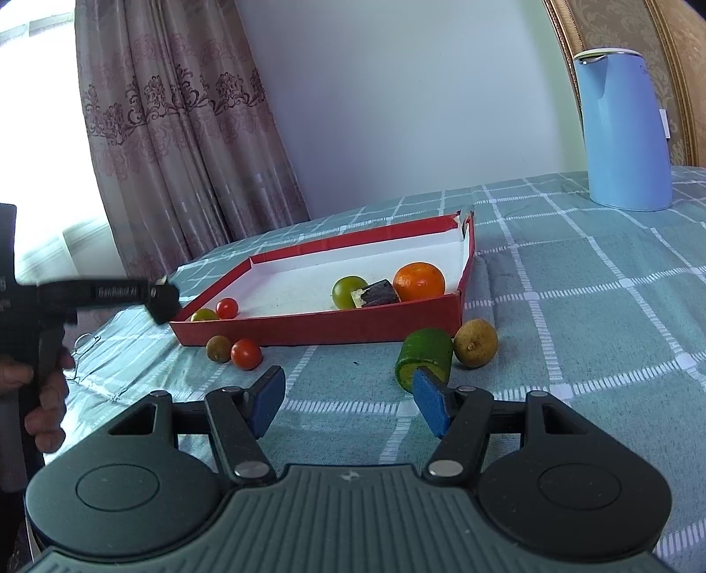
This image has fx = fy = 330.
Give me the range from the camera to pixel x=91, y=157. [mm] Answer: 733 millimeters
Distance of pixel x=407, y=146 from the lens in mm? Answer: 1127 millimeters
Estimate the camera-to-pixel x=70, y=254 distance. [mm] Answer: 786 millimeters
